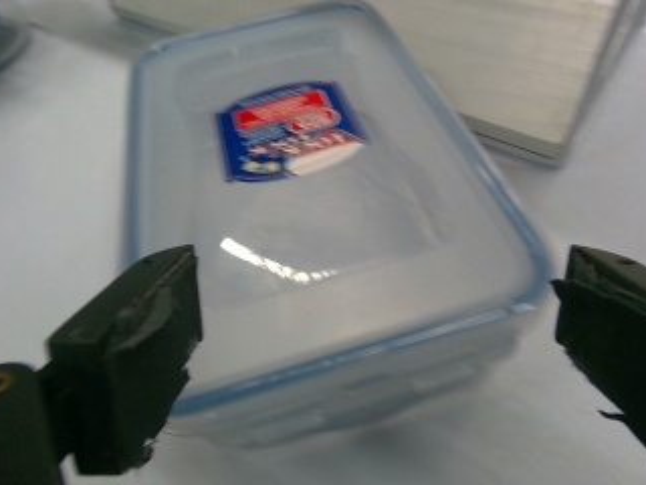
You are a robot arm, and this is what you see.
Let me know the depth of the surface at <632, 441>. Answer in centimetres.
14.8 cm.

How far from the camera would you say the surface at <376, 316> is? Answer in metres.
0.115 m.

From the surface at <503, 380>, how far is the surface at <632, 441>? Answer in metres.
0.046 m.

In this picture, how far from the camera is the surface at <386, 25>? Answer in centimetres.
20.2 cm.

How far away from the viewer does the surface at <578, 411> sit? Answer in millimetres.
157 mm.

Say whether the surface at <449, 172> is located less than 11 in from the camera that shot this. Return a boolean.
True

